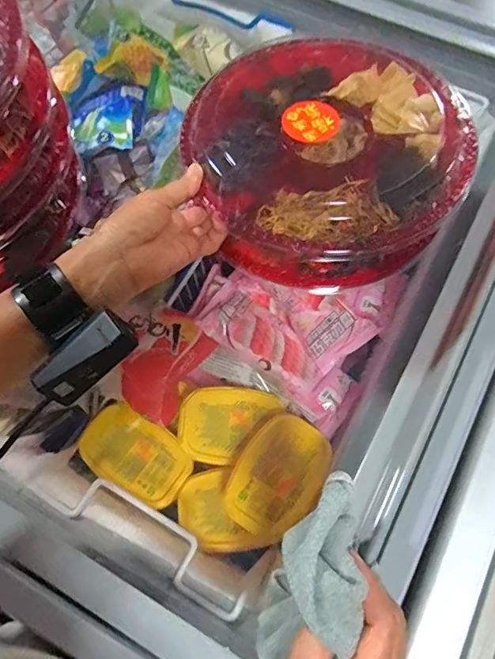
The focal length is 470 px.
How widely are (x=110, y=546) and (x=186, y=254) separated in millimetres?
282

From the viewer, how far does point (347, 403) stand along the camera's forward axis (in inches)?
21.52

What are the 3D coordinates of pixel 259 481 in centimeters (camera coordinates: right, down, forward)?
(1.3, 15.7, 48.6)

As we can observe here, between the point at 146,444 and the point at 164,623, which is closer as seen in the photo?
the point at 164,623

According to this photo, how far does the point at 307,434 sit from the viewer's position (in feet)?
1.68

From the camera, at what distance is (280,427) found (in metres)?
0.51

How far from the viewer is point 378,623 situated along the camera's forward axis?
28.7cm

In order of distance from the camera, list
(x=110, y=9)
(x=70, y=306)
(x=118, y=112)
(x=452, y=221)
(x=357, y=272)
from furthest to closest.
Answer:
1. (x=110, y=9)
2. (x=118, y=112)
3. (x=452, y=221)
4. (x=357, y=272)
5. (x=70, y=306)

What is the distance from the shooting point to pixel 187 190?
38.9 centimetres

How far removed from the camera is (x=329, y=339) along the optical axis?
21.10 inches

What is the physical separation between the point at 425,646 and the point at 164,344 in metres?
0.37

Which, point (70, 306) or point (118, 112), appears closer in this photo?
point (70, 306)

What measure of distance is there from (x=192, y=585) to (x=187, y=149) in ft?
1.30

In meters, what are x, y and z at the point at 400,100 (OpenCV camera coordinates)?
(0.144, -0.216, 0.445)

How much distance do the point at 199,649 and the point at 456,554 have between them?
230 millimetres

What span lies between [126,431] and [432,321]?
1.158 ft

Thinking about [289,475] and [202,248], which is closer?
[202,248]

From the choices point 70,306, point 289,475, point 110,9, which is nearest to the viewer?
point 70,306

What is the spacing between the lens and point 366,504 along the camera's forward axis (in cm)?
39.0

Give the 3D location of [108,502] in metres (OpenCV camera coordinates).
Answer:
(-0.133, 0.166, 0.452)

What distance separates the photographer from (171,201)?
38.3cm

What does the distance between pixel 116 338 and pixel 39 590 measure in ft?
0.76

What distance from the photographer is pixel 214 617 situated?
41.2 centimetres
